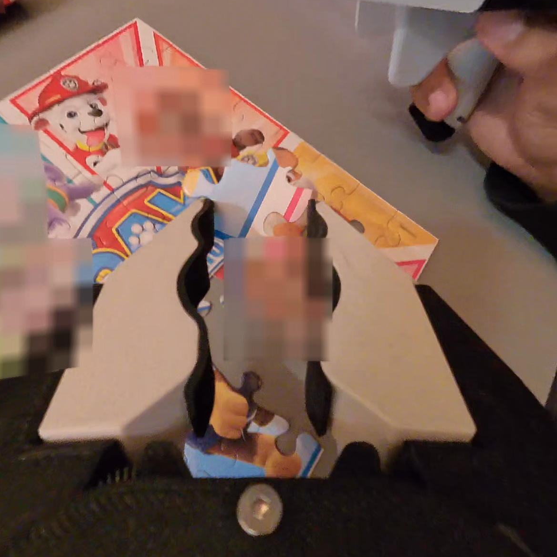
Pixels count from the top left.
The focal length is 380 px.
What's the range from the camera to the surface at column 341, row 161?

It's roughly 26.3 centimeters from the lens.

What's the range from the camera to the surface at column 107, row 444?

It's roughly 6.3 centimeters from the lens.

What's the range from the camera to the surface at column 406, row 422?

It's roughly 6.8 centimeters from the lens.

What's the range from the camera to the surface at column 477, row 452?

It's roughly 6.4 centimeters from the lens.

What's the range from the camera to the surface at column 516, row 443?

It's roughly 6.6 centimeters from the lens.

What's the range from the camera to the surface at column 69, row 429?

It's roughly 6.4 centimeters from the lens.

